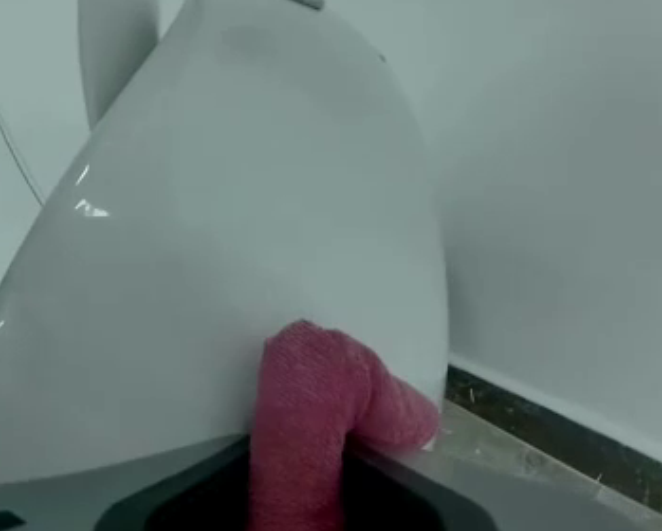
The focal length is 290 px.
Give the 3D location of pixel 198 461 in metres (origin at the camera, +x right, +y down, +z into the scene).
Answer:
(-0.036, 0.053, 0.062)

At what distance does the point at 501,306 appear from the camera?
38.4 centimetres

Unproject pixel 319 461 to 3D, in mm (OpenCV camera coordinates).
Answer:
(-2, 57, 72)

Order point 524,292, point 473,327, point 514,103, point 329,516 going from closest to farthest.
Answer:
point 329,516
point 514,103
point 524,292
point 473,327

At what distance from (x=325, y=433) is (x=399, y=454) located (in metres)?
0.023

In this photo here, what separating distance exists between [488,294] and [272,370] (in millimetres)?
401

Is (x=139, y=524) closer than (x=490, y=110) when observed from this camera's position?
Yes

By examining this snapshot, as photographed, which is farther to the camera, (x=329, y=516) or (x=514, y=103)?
(x=514, y=103)

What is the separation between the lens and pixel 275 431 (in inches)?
2.96

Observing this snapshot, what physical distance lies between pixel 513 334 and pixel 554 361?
70mm

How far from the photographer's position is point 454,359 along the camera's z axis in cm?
48.9

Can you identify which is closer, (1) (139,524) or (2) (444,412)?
(1) (139,524)

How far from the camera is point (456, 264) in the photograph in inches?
17.05

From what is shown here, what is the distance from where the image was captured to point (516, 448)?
1.232ft

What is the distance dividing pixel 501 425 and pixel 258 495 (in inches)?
20.17

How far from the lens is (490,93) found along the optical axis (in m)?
0.294

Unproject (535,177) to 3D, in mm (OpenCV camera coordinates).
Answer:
(233, -104, 292)

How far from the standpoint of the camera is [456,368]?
1.566 feet

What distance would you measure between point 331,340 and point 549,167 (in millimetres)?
330

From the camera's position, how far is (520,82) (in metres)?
0.260

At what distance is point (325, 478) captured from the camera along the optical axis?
0.234ft

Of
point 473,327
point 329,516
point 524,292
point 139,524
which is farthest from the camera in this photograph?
point 473,327

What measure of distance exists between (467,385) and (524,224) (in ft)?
0.974
